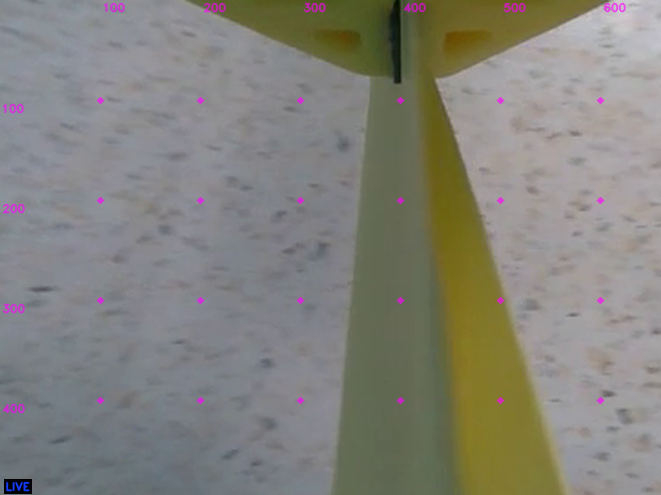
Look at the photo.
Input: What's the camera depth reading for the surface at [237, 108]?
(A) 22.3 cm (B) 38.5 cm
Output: A
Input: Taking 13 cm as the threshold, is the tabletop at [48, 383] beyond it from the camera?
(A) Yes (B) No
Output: A
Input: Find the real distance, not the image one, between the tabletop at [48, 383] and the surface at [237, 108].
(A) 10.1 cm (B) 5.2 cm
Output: A
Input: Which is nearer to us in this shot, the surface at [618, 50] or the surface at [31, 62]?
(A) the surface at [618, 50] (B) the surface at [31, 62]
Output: A
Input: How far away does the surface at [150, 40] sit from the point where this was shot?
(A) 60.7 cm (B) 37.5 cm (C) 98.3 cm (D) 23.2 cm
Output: D
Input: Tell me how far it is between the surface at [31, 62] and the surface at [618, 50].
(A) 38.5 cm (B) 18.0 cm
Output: B
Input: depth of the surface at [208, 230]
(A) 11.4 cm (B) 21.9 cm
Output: B
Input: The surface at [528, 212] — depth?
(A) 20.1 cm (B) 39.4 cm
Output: A
